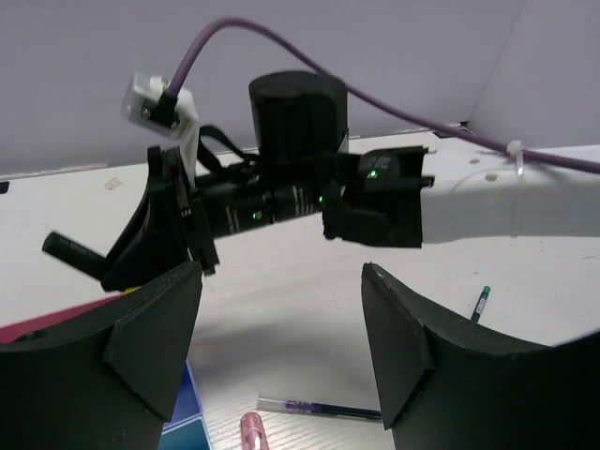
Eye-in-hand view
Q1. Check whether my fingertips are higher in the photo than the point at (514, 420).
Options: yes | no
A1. yes

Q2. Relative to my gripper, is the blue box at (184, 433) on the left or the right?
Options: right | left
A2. left

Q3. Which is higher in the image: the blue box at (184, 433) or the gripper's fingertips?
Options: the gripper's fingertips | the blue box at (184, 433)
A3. the gripper's fingertips

